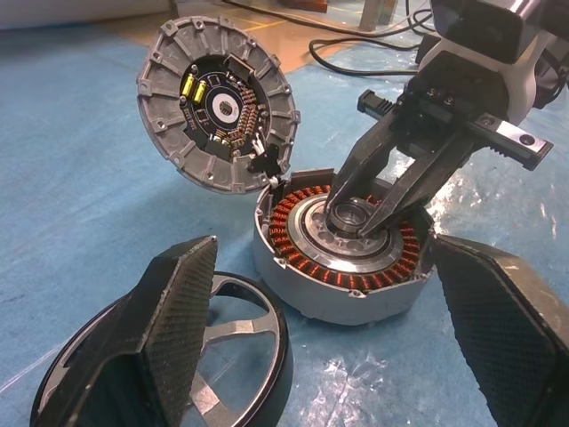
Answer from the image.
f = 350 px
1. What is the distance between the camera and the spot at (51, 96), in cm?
31.7
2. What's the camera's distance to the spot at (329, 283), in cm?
15.6
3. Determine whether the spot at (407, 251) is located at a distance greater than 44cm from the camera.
No
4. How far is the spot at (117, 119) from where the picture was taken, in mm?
301
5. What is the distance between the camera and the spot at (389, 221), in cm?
17.8
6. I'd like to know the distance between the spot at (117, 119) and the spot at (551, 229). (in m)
0.357
